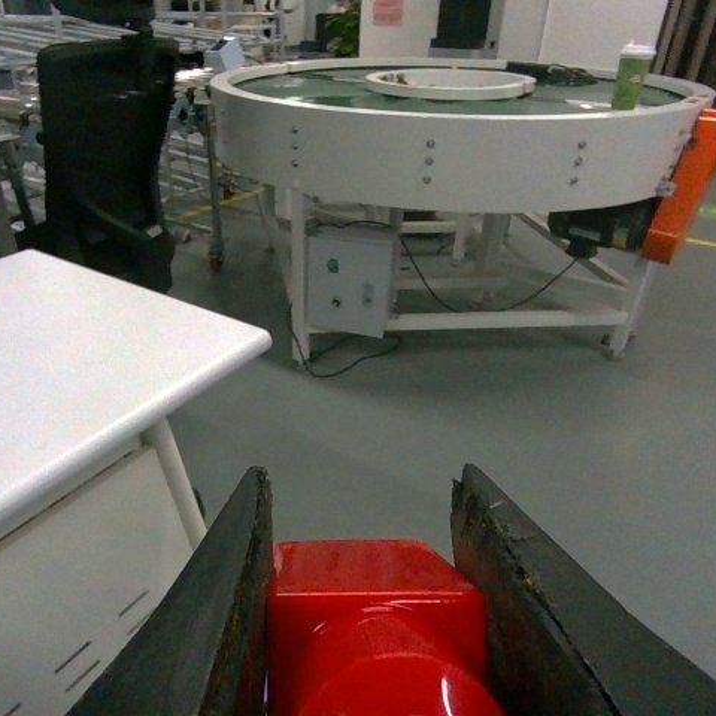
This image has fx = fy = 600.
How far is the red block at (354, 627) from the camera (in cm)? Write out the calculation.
Real size ≈ 2.9 cm
Opposite edges: (269, 627), (485, 627)
Apparent size = 485 − 269 = 216 px
Depth = focal length × real size / apparent size = 600 × 2.9 / 216 = 8.1 cm
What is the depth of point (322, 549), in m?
0.093
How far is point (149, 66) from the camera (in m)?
1.409
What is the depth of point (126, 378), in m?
0.620
